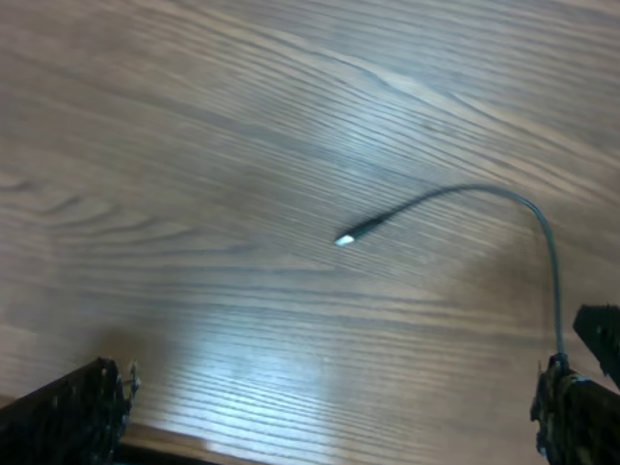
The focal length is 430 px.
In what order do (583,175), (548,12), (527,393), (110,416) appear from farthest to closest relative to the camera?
(527,393)
(583,175)
(548,12)
(110,416)

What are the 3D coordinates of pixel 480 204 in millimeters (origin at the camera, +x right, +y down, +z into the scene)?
(144, -24, 355)

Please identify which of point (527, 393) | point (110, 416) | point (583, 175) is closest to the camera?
point (110, 416)

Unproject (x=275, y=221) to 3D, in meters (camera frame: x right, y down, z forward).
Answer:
(-0.027, -0.009, 0.355)

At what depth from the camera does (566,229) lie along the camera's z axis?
0.361m

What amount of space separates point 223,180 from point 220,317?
0.115 metres

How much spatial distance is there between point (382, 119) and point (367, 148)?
0.026 meters

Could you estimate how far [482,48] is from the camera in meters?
0.332

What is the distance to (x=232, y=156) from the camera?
1.131 ft

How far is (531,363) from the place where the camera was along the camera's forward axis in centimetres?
38.3

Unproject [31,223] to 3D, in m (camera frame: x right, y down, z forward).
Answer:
(-0.218, -0.007, 0.351)

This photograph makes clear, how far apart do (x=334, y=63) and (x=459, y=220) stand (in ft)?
0.535

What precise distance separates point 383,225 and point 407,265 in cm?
4.1

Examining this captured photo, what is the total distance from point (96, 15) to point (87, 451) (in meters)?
0.331

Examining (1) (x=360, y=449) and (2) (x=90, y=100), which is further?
(1) (x=360, y=449)

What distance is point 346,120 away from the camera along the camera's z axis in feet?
1.119

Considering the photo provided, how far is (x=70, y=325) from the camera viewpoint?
1.206 feet

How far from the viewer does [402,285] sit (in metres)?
0.368

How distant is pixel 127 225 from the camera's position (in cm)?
35.3

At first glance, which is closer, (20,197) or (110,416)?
(110,416)

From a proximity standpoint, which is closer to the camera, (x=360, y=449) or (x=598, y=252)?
(x=598, y=252)

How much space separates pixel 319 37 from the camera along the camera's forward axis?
329 mm

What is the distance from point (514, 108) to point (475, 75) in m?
0.042
